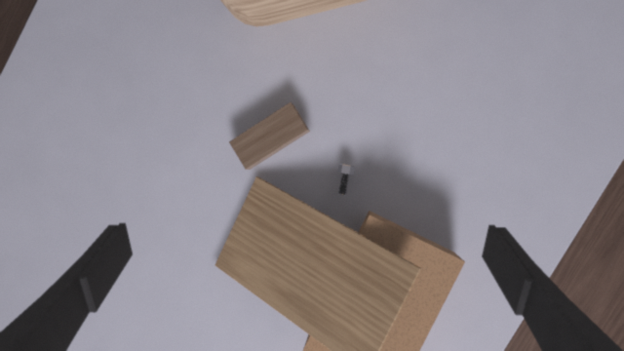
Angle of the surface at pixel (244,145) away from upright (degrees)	90
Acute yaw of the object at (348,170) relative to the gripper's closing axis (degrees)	81
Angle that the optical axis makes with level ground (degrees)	83
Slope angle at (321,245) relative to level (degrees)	20
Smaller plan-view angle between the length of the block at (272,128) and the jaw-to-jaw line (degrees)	32
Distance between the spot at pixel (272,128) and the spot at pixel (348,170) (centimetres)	8
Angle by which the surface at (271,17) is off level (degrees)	90
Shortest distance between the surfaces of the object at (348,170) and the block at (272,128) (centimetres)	4
